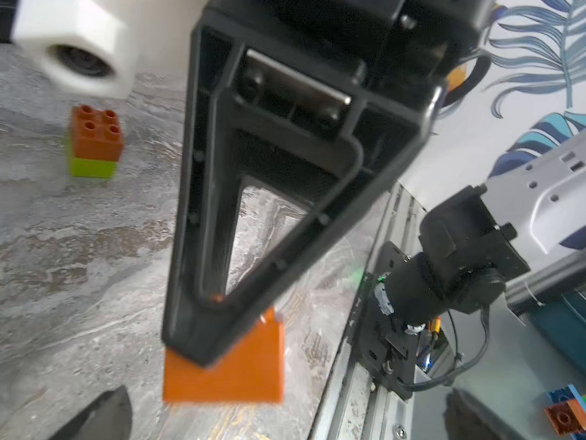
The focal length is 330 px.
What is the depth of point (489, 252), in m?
0.288
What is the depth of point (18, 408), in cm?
16.5
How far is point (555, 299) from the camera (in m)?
0.575
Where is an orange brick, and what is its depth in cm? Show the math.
Location: (94, 126)
Opposite edges: (94, 159), (99, 110)
Apparent size = √((99 − 94)² + (159 − 110)²) = 49 px
Actual size ≈ 3.6 cm
Distance from the camera = focal length × actual size / apparent size = 330 × 3.6 / 49 = 24.2 cm
